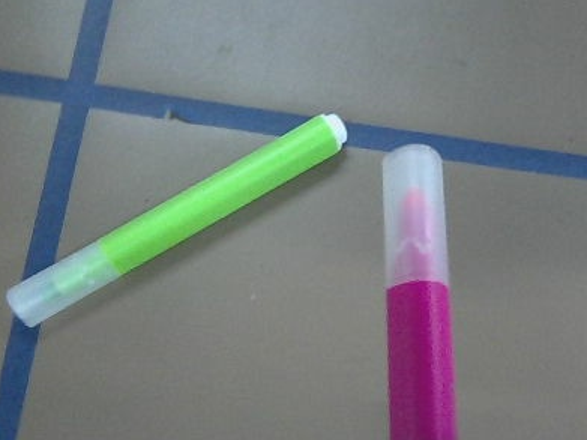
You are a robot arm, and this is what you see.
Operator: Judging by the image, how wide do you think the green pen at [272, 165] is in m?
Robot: 0.015 m.
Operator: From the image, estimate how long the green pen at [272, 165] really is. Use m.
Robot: 0.133 m.
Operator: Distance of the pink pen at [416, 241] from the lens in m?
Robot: 0.167 m.
